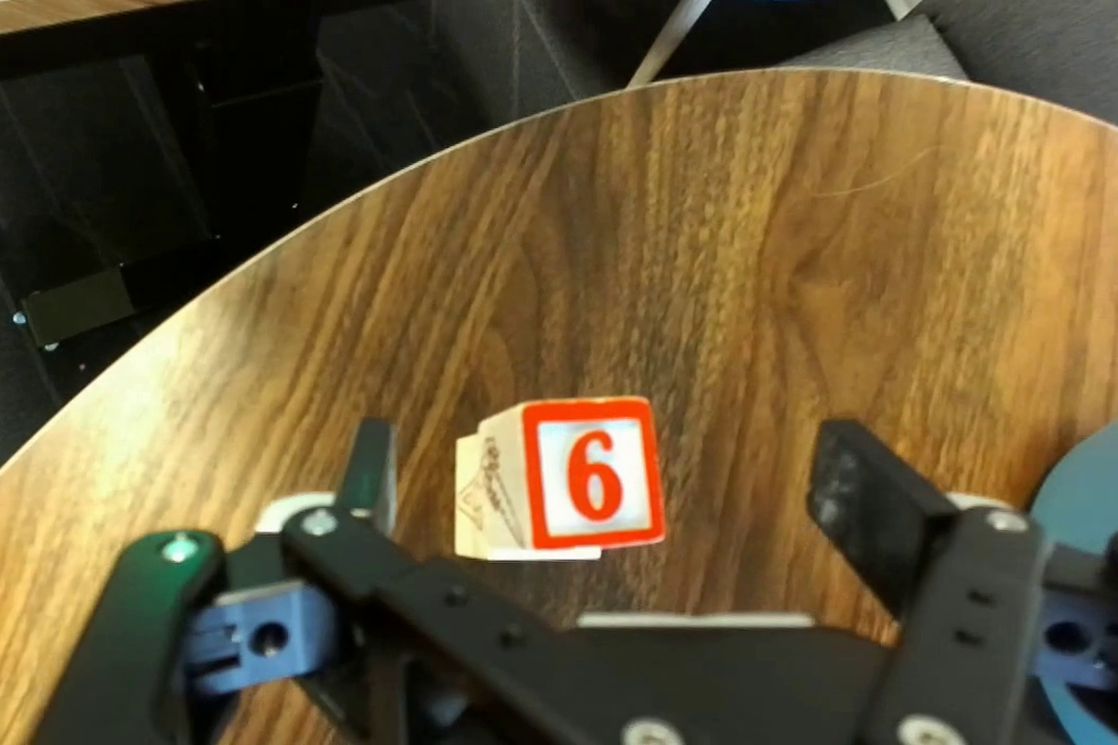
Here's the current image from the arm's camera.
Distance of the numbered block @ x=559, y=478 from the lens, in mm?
The camera is 156 millimetres from the numbered block @ x=559, y=478.
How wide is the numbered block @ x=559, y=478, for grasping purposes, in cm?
Close to 3.1 centimetres.
